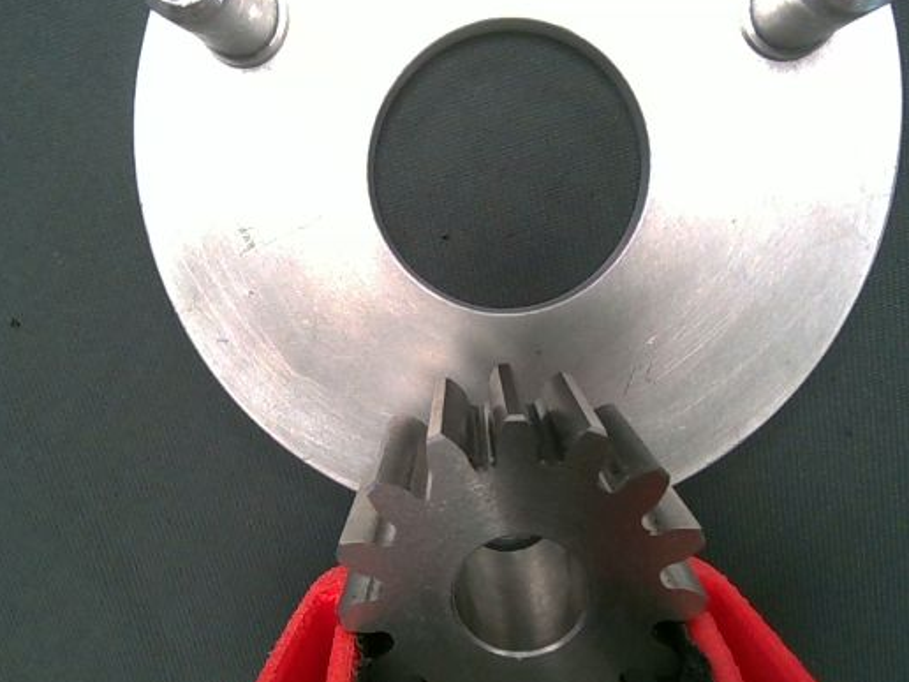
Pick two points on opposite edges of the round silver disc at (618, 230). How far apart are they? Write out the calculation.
True size ≈ 14.1 cm
Edge pixels: (148, 230), (881, 230)
Size in pixels = 881 - 148 = 733 px
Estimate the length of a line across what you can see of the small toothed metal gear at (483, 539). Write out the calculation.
True size ≈ 4.0 cm
Edge pixels: (379, 468), (666, 663)
Size in pixels = √((666 - 379)² + (663 - 468)²) = 347 px
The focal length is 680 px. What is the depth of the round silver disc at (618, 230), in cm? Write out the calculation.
Depth = focal length · true size / size in pixels = 680 · 14.1 / 733 = 13.1 cm
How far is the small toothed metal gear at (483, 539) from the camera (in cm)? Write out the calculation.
Depth = focal length · true size / size in pixels = 680 · 4.0 / 347 = 7.8 cm
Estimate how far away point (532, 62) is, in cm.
12.7
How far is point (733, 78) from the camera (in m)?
0.12
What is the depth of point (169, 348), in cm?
14.2
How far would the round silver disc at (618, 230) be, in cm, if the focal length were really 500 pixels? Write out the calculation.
Depth = focal length · true size / size in pixels = 500 · 14.1 / 733 = 9.6 cm
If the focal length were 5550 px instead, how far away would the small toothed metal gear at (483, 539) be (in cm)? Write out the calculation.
Depth = focal length · true size / size in pixels = 5550 · 4.0 / 347 = 64.0 cm
